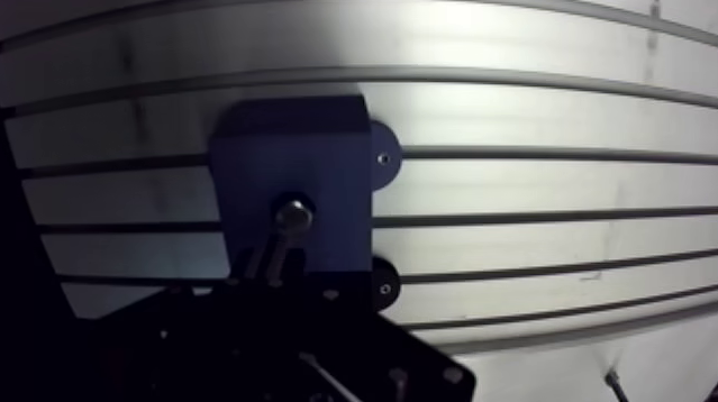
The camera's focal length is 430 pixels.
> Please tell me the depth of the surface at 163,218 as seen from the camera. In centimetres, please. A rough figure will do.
28 centimetres.
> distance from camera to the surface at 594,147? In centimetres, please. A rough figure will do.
Close to 27 centimetres.
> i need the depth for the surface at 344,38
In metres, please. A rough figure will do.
I'd say 0.23 metres.
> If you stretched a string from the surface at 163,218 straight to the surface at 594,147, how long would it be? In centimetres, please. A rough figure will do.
About 31 centimetres.
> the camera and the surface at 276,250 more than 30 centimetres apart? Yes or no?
no
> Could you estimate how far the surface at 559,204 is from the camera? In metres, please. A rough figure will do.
Looks like 0.29 metres.
